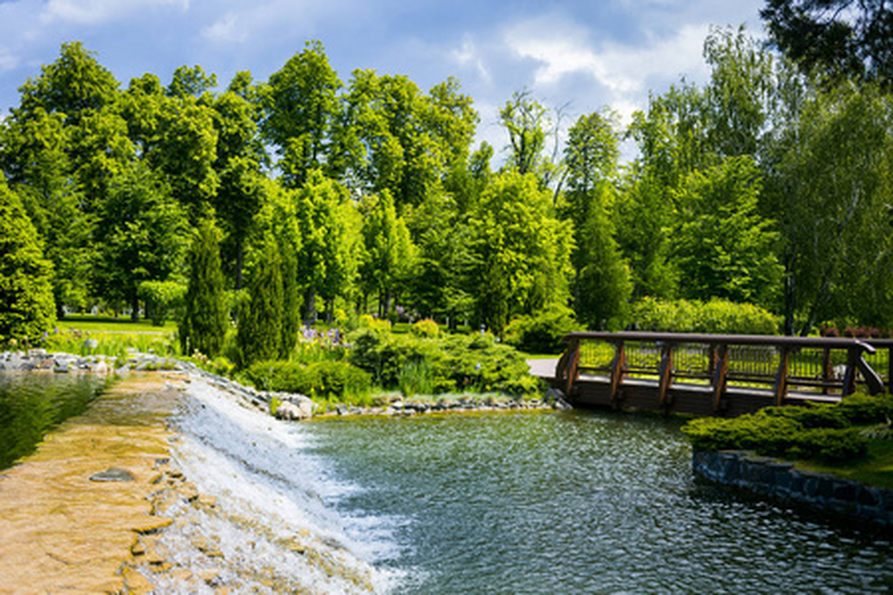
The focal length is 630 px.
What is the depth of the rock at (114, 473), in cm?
493.4
